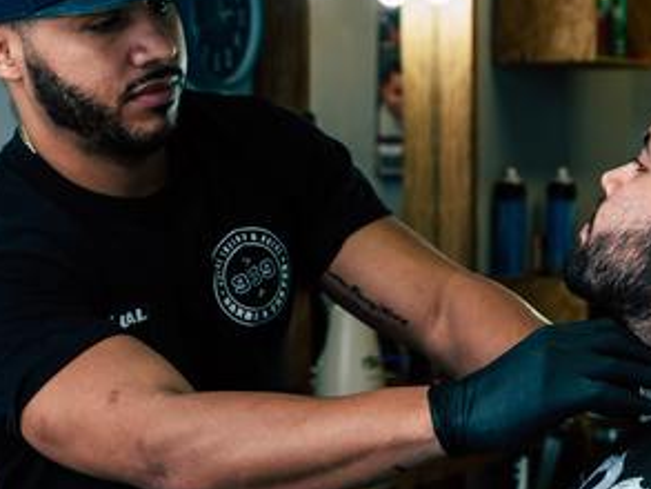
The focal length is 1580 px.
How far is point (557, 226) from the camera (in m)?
5.020
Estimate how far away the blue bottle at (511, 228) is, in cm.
484.8
